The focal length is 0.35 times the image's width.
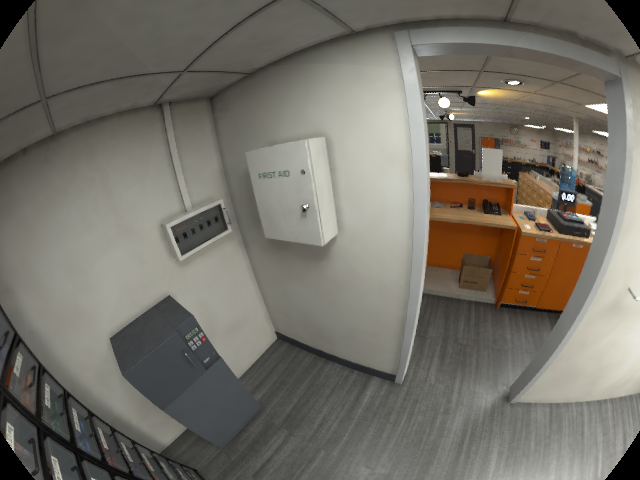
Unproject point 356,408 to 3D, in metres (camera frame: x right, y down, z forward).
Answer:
(0.259, 1.197, 1.269)

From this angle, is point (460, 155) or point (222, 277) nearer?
point (222, 277)

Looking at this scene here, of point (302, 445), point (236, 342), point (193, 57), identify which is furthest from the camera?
point (236, 342)

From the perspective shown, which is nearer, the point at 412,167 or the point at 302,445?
the point at 412,167

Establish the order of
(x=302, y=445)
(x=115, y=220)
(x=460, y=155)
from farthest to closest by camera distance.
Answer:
1. (x=460, y=155)
2. (x=302, y=445)
3. (x=115, y=220)

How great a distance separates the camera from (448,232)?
7.339ft

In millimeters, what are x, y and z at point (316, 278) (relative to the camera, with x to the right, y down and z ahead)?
(-21, 230, 1329)

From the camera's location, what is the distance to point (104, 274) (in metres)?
0.76

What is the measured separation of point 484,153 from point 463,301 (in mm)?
1510

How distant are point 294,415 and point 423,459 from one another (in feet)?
3.13

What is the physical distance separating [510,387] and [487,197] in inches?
70.45

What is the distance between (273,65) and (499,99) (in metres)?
2.55

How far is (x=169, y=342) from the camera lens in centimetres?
78.4

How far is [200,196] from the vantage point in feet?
4.06

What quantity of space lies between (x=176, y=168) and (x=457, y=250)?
107.77 inches

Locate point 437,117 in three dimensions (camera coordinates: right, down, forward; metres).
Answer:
(3.367, -3.510, 5.159)

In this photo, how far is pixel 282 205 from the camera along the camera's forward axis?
1000mm

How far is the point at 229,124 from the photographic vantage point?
1148mm

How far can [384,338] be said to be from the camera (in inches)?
49.58

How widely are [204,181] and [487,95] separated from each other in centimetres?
279.1

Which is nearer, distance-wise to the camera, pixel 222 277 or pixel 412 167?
pixel 412 167

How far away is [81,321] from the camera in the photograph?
2.024 ft

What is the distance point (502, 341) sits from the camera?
1396 mm
